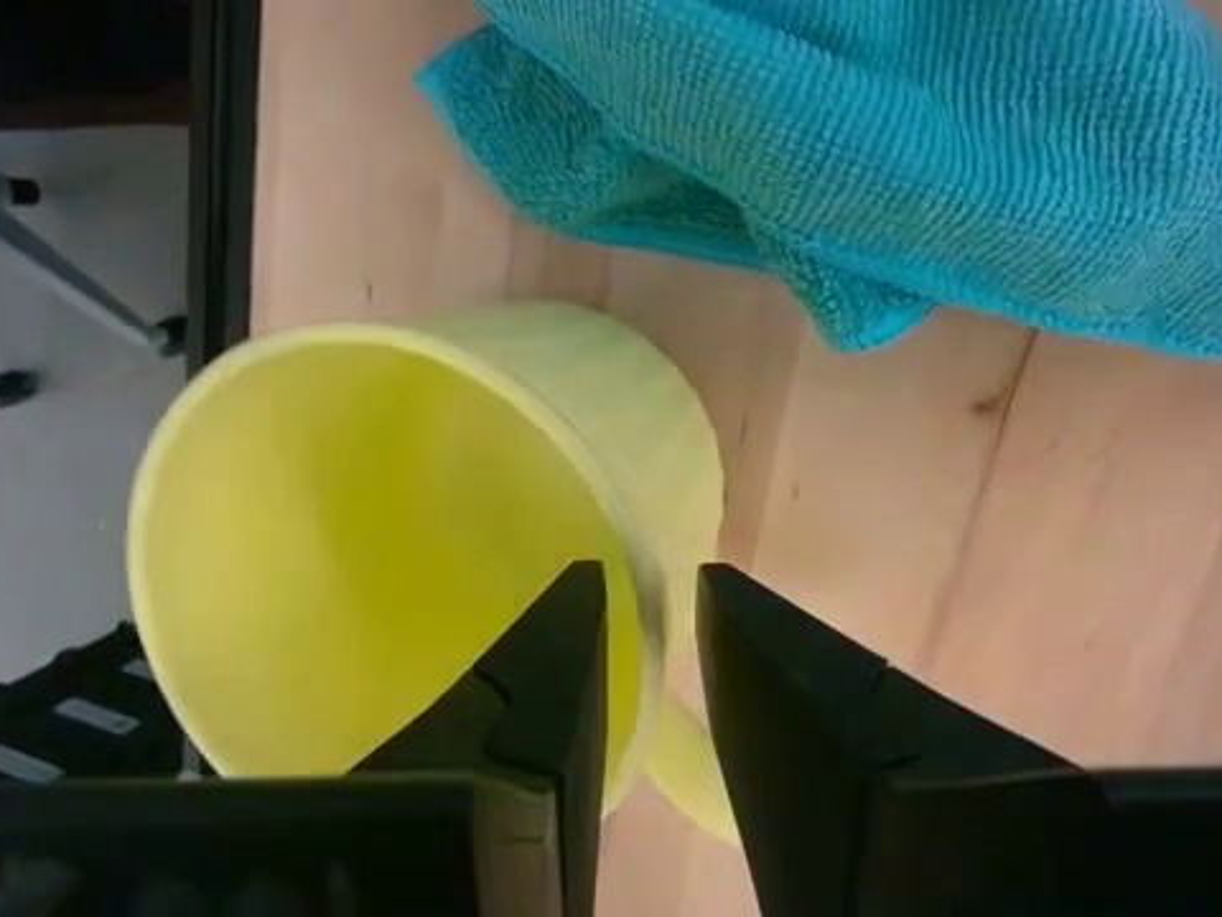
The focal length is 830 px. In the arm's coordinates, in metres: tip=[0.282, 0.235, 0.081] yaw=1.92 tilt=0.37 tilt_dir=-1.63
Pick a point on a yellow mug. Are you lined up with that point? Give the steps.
Yellow mug: at (388, 469)
Going straight down, the gripper lands at: (770, 462)
Error right in the picture ≈ -0.075 m
Error up in the picture ≈ 0.002 m
Picture right, in the arm's axes = (cos(yaw), sin(yaw)) = (cos(1.92), sin(1.92)) = (-0.342, 0.940)
Picture up, in the arm's axes = (-sin(yaw), cos(yaw)) = (-0.940, -0.342)
Move = error right · picture right + error up · picture up = -0.075 · (-0.342, 0.940) + 0.002 · (-0.940, -0.342) = (0.024, -0.071) m
Goal = tip + move = (0.282, 0.235) + (0.024, -0.071) = (0.306, 0.164) m
Distance to move = √(0.024² + (-0.071)²) = 0.075 m
Lined up (within 0.02 m)? 0.075 ≥ 0.02, so no
